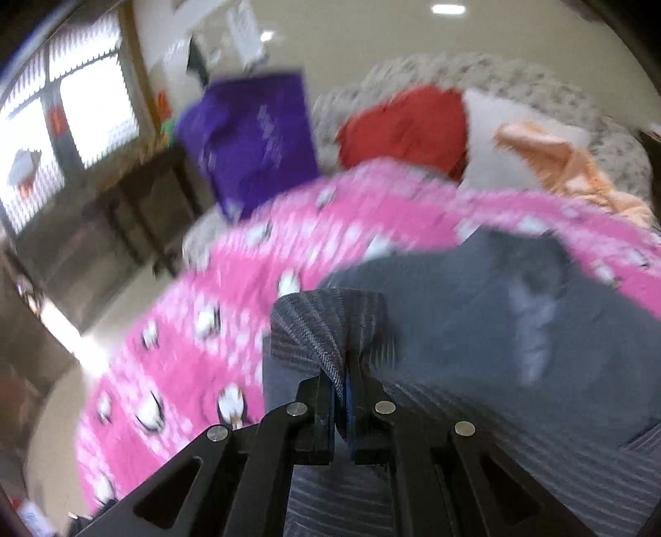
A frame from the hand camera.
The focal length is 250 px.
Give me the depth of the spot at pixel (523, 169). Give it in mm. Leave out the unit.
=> 439
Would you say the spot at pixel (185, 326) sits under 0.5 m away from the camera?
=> Yes.
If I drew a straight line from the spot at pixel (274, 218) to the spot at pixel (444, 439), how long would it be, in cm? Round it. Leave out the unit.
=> 36
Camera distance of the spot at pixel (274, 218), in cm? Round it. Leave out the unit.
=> 37
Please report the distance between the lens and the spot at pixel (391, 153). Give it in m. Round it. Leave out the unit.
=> 0.62
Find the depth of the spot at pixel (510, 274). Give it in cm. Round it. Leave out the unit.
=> 19
